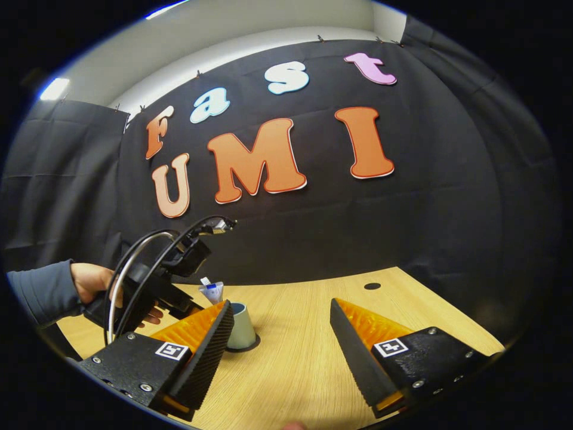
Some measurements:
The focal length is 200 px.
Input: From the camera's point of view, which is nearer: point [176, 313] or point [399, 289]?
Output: Point [176, 313]
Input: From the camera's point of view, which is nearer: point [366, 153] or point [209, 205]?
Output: Point [366, 153]
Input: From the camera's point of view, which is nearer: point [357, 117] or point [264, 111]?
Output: Point [357, 117]
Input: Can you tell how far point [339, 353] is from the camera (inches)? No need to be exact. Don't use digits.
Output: Ten inches
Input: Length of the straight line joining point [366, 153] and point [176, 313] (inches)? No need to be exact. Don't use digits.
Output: Twenty-six inches
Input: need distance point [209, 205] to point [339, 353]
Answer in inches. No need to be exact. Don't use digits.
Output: Twenty-eight inches
